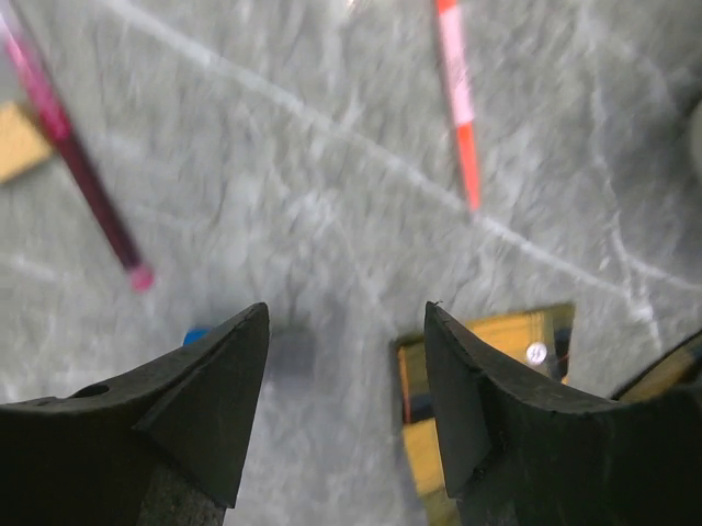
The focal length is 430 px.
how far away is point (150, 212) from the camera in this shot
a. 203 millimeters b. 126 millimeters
a
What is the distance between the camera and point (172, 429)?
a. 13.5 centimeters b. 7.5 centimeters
b
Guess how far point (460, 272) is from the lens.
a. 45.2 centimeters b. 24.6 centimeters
b
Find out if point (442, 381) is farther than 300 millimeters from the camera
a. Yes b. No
b
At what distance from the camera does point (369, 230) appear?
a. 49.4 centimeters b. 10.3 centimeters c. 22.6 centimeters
c
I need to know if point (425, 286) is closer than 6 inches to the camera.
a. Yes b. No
b
